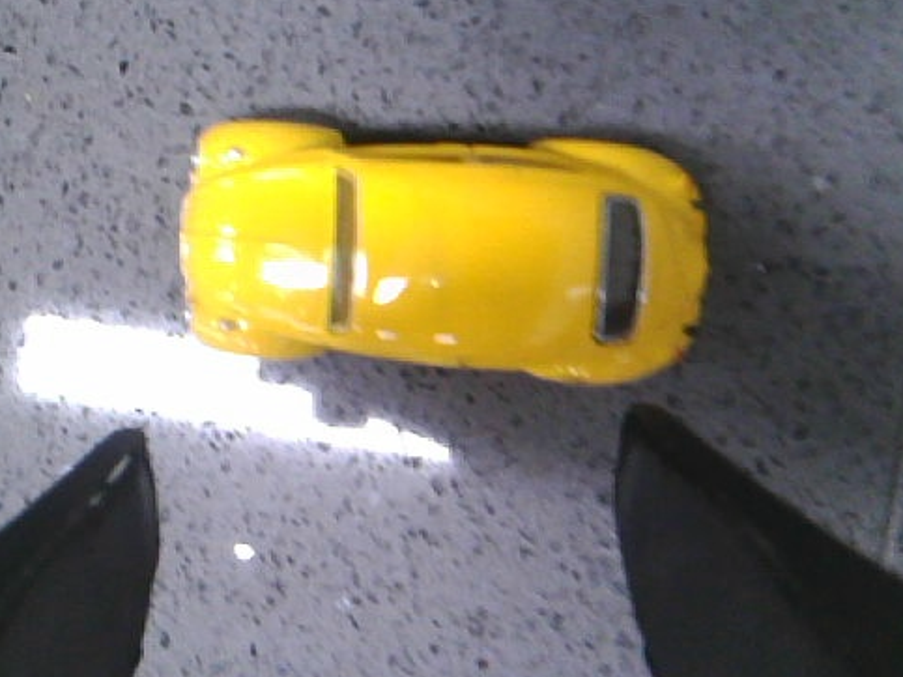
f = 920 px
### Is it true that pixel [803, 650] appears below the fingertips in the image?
Yes.

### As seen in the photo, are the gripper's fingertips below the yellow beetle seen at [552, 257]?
Yes.

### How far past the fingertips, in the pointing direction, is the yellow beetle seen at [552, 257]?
Looks like 2.1 inches.

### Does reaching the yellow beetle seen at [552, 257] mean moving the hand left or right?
It's right for the yellow beetle seen at [552, 257].

